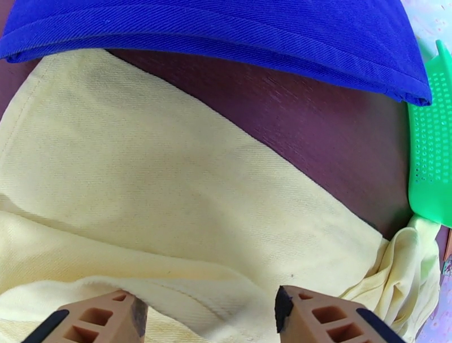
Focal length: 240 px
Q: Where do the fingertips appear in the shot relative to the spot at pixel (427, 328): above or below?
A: above
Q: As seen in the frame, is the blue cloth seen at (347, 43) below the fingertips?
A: no
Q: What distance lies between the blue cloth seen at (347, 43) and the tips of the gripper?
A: 17 centimetres
